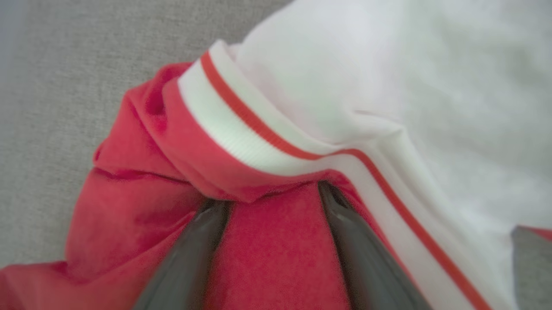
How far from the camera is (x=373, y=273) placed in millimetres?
61

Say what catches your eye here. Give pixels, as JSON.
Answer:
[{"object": "garment", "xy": [268, 249]}]

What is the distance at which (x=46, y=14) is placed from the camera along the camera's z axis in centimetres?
10.6
